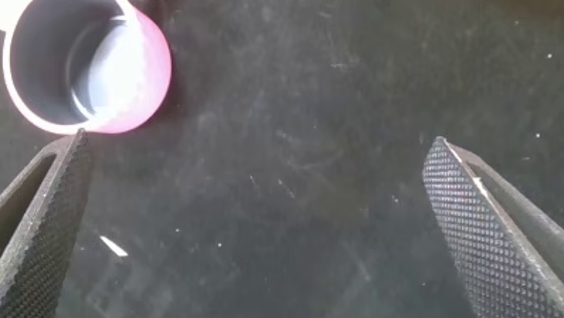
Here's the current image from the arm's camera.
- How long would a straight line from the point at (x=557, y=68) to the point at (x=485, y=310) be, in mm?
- Somewhere around 194 millimeters.
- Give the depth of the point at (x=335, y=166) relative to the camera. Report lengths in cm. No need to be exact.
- It's roughly 27 centimeters from the lens.
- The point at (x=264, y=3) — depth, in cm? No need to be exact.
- Maybe 28 centimeters.
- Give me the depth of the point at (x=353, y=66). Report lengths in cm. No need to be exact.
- Maybe 27 centimeters.
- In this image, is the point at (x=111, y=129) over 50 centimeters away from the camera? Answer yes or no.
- no
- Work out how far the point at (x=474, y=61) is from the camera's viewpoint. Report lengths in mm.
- Depth: 259 millimeters.
